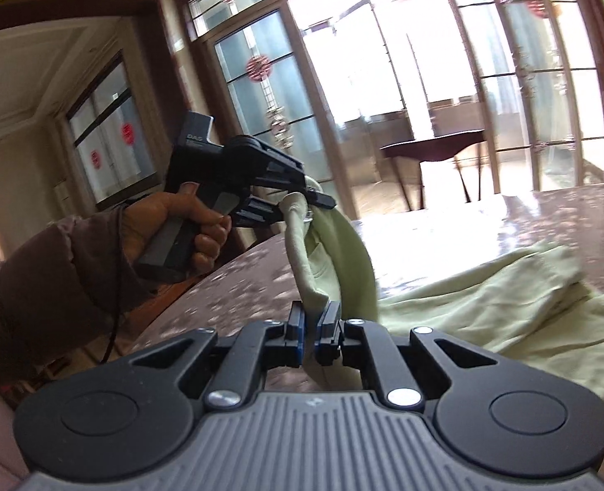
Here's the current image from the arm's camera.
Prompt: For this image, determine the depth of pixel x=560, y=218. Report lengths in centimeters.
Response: 46.0

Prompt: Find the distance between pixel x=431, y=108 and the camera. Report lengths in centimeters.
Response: 309.3

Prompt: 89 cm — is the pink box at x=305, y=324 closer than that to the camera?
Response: not in this picture

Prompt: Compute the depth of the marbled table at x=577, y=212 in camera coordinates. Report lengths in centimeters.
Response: 45.2

